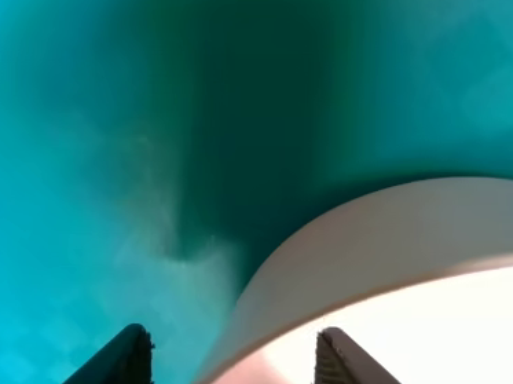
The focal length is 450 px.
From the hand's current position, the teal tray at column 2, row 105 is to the left.
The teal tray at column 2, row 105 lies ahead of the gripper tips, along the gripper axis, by 30 millimeters.
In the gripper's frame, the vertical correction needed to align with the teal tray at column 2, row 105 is 45 millimeters up.
